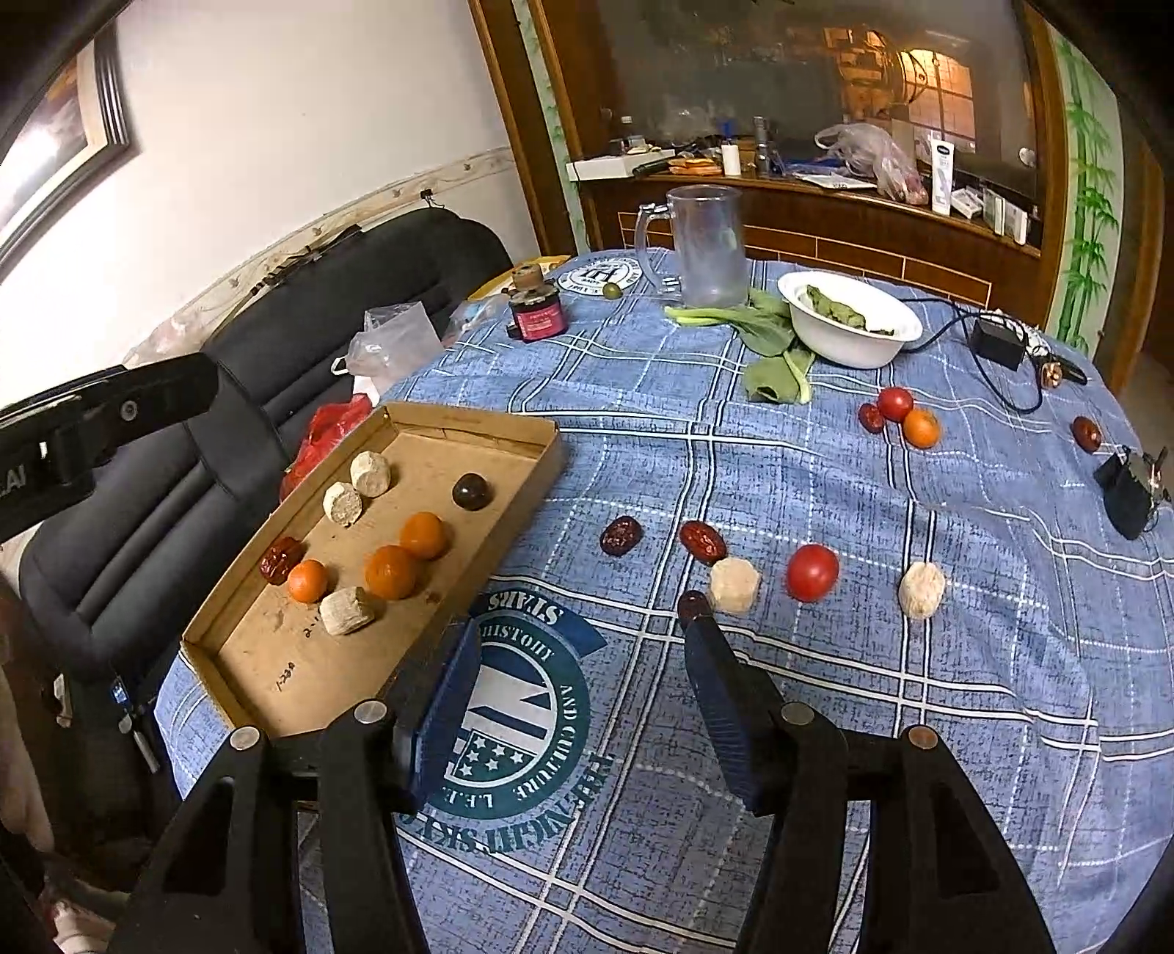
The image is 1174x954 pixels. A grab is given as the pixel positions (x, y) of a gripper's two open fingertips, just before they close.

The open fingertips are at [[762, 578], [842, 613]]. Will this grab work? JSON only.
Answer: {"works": false, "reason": "slips"}

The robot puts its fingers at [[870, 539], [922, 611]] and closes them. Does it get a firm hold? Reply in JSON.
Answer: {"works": false, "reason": "misses"}

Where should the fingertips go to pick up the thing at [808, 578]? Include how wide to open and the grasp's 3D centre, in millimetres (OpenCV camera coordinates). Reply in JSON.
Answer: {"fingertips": [[770, 564], [848, 597]], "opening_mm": 51, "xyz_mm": [129, 42, 229]}

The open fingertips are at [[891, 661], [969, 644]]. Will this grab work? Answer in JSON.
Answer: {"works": false, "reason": "misses"}

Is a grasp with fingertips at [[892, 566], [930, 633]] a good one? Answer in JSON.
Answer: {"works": true}

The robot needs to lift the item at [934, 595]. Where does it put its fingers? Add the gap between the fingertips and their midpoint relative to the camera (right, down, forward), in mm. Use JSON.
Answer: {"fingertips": [[887, 570], [945, 623]], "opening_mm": 50, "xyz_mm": [195, 52, 204]}

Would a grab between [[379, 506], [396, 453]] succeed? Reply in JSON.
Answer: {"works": true}

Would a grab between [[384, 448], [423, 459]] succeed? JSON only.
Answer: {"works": false, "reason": "misses"}

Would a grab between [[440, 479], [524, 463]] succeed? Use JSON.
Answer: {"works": false, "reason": "misses"}

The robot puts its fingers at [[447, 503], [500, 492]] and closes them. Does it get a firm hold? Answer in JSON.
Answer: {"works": true}

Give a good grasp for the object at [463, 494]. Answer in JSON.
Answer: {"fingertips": [[445, 513], [502, 482]]}

